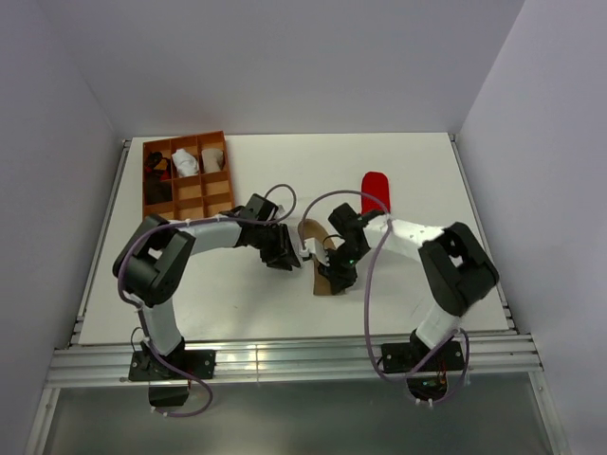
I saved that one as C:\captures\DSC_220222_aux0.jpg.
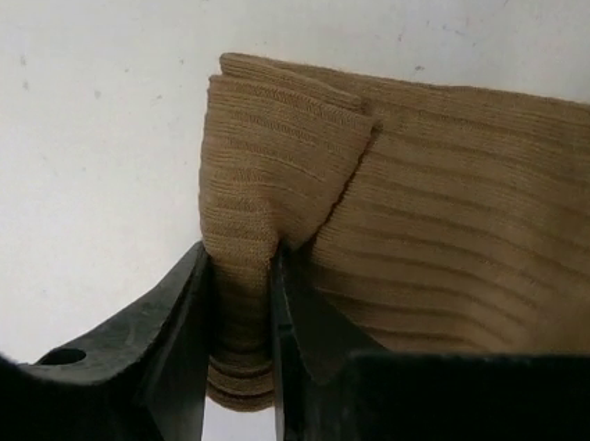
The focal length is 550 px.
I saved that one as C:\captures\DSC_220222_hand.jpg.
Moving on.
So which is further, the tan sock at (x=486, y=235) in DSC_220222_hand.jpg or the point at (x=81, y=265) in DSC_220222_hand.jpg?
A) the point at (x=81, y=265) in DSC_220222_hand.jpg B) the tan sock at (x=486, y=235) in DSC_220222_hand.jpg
A) the point at (x=81, y=265) in DSC_220222_hand.jpg
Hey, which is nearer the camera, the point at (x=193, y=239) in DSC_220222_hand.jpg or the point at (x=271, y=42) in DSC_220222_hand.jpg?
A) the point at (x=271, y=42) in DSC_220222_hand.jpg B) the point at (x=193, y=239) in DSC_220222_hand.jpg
A) the point at (x=271, y=42) in DSC_220222_hand.jpg
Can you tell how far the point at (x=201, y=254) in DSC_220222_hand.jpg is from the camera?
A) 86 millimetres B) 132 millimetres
B) 132 millimetres
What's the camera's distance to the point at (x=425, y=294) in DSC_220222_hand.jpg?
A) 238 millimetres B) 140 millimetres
B) 140 millimetres
